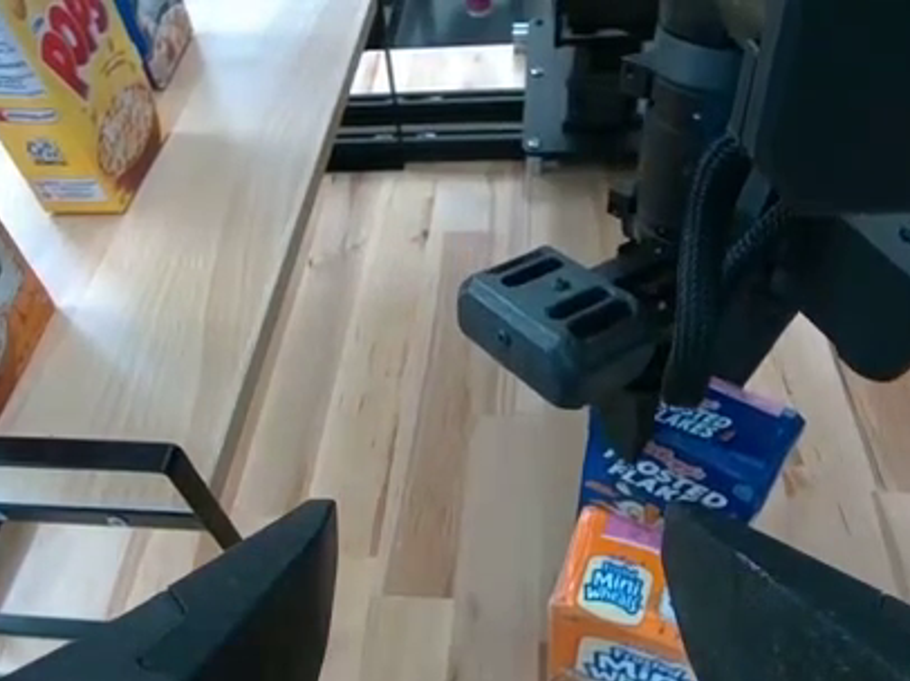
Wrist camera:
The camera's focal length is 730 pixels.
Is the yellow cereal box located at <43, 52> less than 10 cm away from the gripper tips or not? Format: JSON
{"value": false}
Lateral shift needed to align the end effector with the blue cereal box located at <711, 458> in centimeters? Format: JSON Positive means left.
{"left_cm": -9.1}
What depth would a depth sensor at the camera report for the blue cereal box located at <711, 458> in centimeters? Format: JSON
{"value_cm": 27.5}
